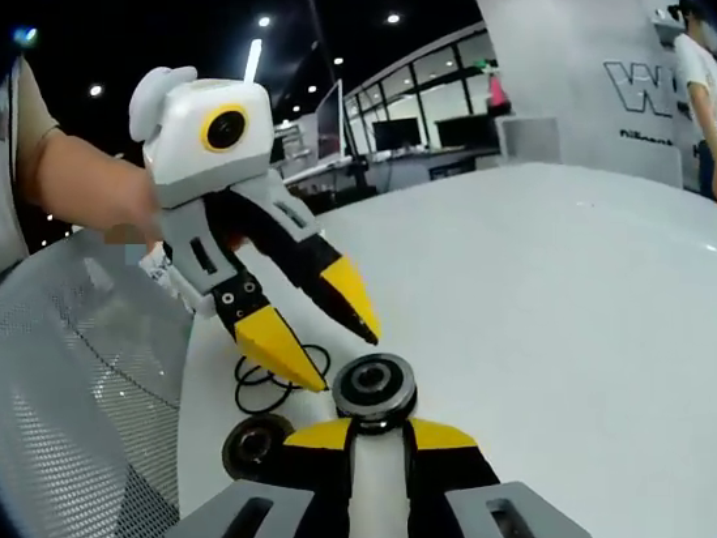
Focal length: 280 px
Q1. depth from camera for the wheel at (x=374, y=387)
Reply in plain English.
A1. The wheel at (x=374, y=387) sits 5 inches from the camera.

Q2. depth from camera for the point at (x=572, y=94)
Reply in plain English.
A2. The point at (x=572, y=94) sits 48 inches from the camera.

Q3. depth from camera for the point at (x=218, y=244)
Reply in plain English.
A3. The point at (x=218, y=244) sits 5 inches from the camera.

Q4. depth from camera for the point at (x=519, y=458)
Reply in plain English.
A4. The point at (x=519, y=458) sits 3 inches from the camera.

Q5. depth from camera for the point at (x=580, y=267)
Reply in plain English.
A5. The point at (x=580, y=267) sits 8 inches from the camera.

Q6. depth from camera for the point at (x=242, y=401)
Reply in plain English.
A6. The point at (x=242, y=401) sits 6 inches from the camera.

